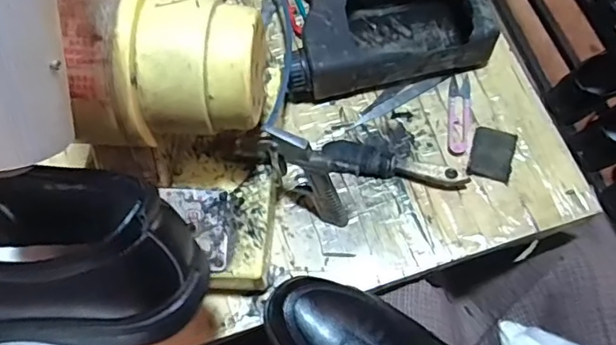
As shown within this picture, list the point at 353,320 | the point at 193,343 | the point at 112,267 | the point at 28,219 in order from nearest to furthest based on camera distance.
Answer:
1. the point at 112,267
2. the point at 28,219
3. the point at 353,320
4. the point at 193,343

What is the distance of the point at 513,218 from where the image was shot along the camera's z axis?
0.504 metres

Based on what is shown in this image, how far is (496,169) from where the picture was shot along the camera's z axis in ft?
1.724

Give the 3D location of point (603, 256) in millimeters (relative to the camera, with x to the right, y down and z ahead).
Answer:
(300, 86, 514)

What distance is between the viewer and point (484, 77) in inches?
22.75

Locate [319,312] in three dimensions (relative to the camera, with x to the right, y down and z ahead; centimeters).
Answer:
(1.0, 11.5, 43.2)

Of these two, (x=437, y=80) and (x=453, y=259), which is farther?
(x=437, y=80)

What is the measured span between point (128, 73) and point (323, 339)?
24.2 cm

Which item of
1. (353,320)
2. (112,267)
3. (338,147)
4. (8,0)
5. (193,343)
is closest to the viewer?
(8,0)

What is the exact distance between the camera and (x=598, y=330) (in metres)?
0.470

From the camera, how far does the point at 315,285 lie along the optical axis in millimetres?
450

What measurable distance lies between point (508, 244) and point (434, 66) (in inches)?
8.10

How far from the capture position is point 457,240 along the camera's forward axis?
1.647 ft

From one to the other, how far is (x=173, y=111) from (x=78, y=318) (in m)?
0.143

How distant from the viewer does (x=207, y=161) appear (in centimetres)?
48.9

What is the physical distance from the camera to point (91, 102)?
13.82 inches

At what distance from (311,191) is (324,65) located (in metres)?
0.128

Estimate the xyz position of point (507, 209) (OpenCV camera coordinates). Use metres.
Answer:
(0.199, 0.037, 0.511)

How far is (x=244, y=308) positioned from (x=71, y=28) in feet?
0.892

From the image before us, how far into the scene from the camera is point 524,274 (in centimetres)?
56.7

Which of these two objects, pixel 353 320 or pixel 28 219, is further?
pixel 353 320

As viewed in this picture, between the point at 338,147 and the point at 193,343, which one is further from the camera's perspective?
the point at 338,147

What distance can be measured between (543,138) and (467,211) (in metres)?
0.124
